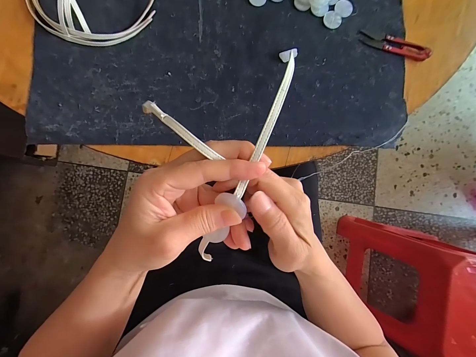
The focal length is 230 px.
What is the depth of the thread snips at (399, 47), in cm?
33.4
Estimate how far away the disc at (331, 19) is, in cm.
33.3
